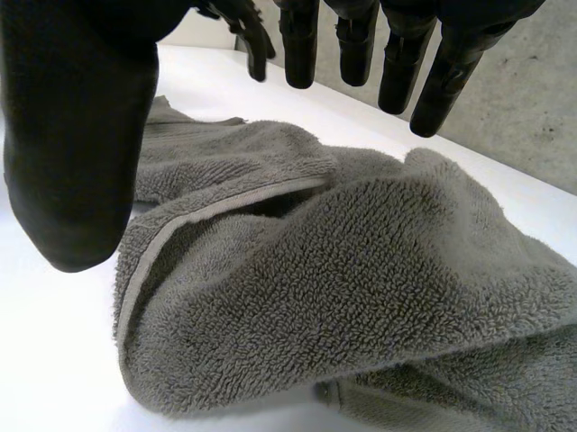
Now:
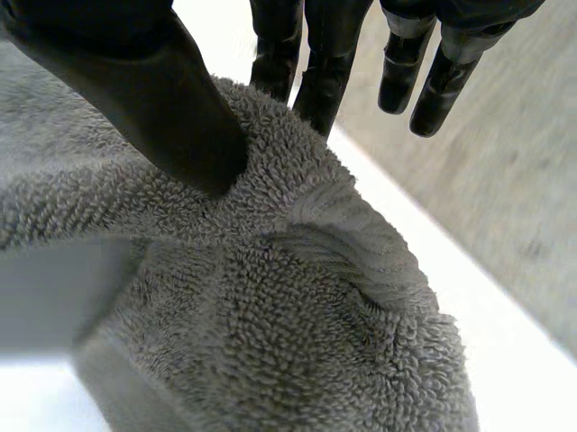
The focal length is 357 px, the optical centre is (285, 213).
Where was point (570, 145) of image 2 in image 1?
[551, 33]
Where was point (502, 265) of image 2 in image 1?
[524, 156]
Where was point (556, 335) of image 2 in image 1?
out of view
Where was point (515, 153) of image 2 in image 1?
[504, 57]
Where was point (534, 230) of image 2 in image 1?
[542, 117]
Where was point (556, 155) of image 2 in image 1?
[541, 46]
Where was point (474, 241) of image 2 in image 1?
[493, 145]
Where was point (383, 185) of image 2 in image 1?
[398, 126]
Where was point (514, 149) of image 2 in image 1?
[502, 54]
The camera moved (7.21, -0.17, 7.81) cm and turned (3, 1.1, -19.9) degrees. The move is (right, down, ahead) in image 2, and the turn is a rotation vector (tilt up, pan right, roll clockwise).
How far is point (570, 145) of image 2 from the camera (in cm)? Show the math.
Match in image 1: (551, 33)
Lens distortion: small
With the camera's turn undone = (551, 33) rotated by (-3, -1.1, 19.9) degrees = (577, 154)
Shift in y = 154 − 145 = 9 px, too small to triangulate
Depth by eye ≈ 47.5 cm
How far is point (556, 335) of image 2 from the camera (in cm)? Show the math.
Match in image 1: out of view, so can't triangulate
Depth by eye ≈ 47.9 cm
